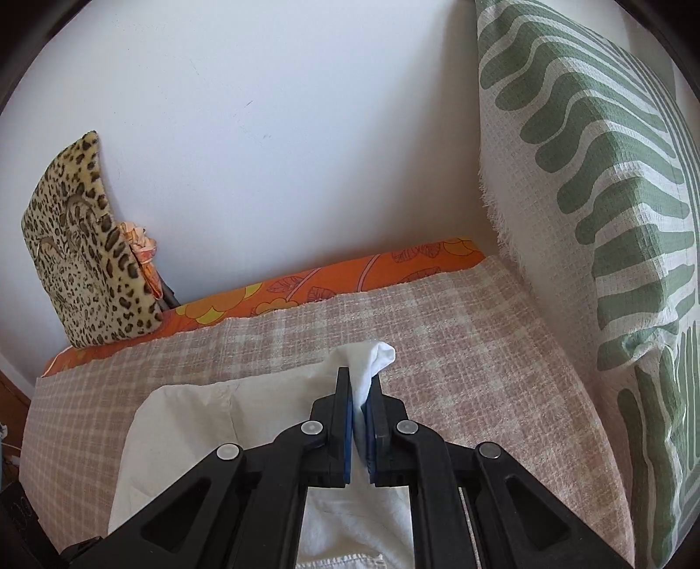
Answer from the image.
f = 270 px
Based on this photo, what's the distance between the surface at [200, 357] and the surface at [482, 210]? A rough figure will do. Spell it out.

eighteen inches

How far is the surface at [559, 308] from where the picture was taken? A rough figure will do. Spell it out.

nine inches

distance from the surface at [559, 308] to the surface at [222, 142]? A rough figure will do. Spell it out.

eighteen inches

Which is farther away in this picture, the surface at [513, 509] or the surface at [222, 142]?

the surface at [222, 142]

